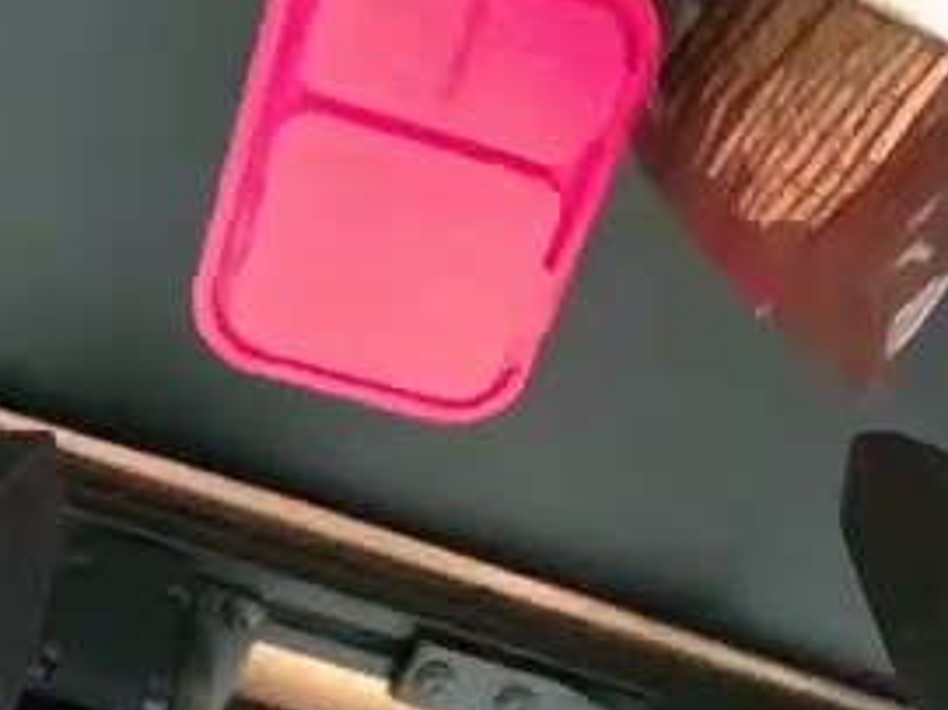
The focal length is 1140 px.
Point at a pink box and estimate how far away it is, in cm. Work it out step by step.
Pixel: (456, 57)
Endpoints: (245, 97), (594, 213)
Span in the image = √((594 - 245)² + (213 - 97)²) = 368 px
Physical span ≈ 4.7 cm
Depth = focal length · physical span / span in the image = 1140 · 4.7 / 368 = 14.6 cm
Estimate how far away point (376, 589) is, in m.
0.26
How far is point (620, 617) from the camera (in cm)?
27.3
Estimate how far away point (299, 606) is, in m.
0.25
